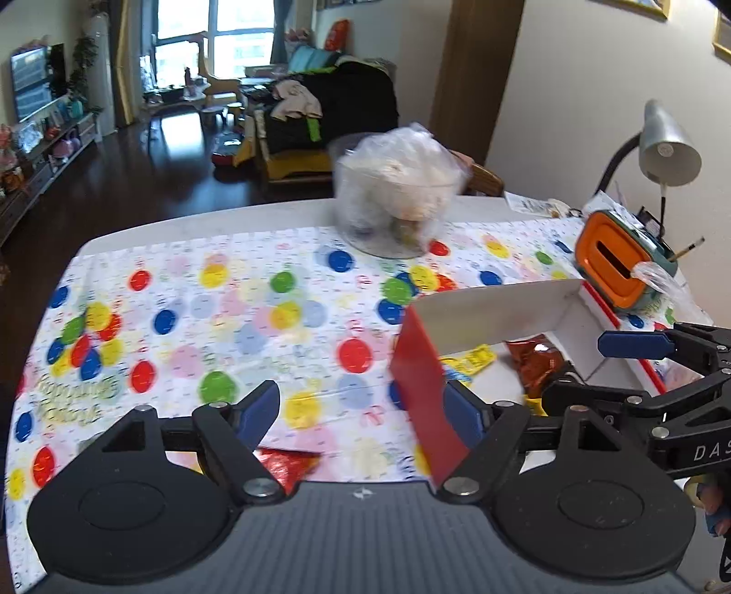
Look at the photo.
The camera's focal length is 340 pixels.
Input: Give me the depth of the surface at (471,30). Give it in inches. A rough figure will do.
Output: About 64 in.
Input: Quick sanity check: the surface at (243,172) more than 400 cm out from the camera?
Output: nope
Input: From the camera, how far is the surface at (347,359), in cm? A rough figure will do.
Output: Close to 40 cm.
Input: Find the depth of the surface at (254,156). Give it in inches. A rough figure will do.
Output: Around 76 in.
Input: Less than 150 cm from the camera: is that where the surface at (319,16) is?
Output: nope
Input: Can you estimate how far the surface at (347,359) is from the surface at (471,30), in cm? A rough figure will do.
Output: 235 cm
